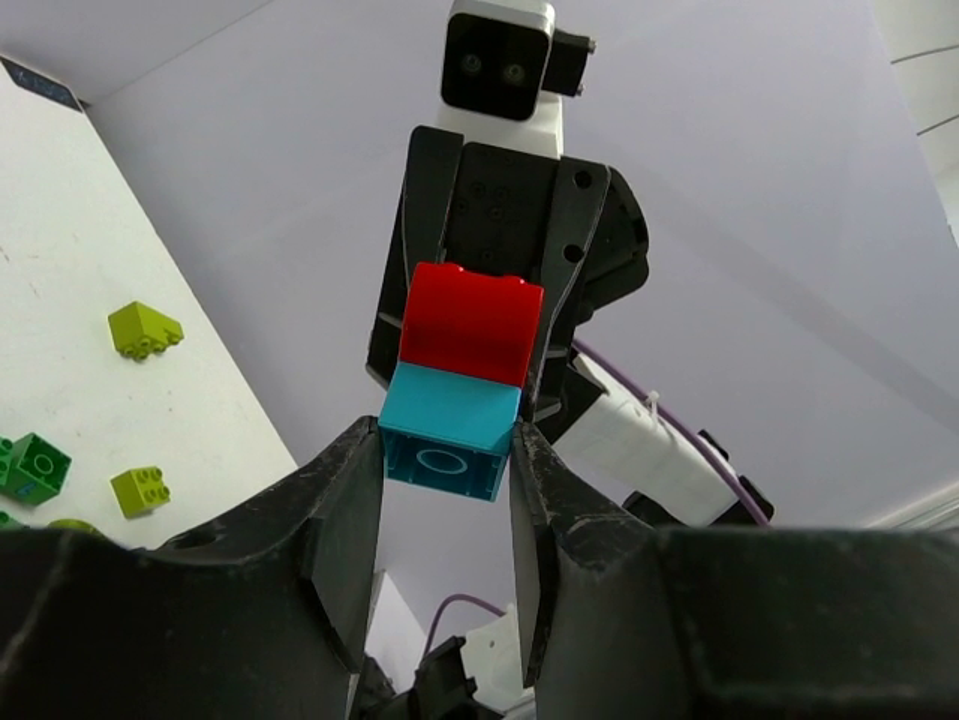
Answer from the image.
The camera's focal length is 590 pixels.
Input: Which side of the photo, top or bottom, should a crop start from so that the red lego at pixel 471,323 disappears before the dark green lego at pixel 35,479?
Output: Top.
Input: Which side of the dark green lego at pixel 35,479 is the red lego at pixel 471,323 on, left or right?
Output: Right.
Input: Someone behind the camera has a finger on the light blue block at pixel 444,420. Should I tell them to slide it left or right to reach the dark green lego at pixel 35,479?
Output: Left.
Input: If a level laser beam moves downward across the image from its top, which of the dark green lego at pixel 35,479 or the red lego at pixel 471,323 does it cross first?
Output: The red lego.
